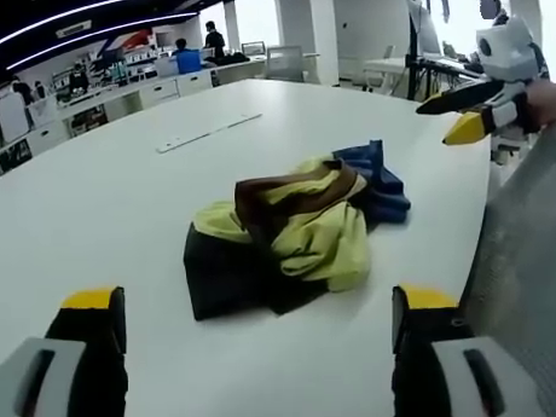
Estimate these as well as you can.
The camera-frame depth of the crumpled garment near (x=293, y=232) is 223 millimeters.
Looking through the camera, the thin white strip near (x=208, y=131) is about 580 millimeters away.
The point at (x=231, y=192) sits 364 millimeters from the camera.
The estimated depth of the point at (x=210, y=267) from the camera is 224 millimeters.
